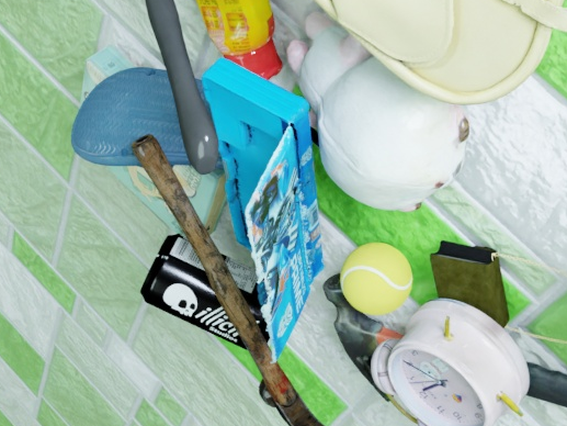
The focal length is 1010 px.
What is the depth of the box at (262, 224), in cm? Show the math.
Opposite edges: (216, 60), (279, 355)
Real size ≈ 25.1 cm
Apparent size = √((279 − 216)² + (355 − 60)²) = 302 px
Depth = focal length × real size ÷ apparent size = 1010 × 25.1 ÷ 302 = 83.9 cm
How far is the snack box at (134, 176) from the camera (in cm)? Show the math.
Opposite edges: (86, 64), (216, 229)
Real size ≈ 22.6 cm
Apparent size = √((216 − 86)² + (229 − 64)²) = 210 px
Depth = focal length × real size ÷ apparent size = 1010 × 22.6 ÷ 210 = 108.7 cm
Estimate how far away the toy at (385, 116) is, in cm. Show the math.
Opposite edges: (286, 50), (459, 169)
Real size ≈ 16.4 cm
Apparent size = √((459 − 286)² + (169 − 50)²) = 210 px
Depth = focal length × real size ÷ apparent size = 1010 × 16.4 ÷ 210 = 78.9 cm
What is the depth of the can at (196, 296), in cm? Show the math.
Opposite edges: (144, 280), (268, 336)
Real size ≈ 14.4 cm
Apparent size = √((268 − 144)² + (336 − 280)²) = 136 px
Depth = focal length × real size ÷ apparent size = 1010 × 14.4 ÷ 136 = 106.9 cm
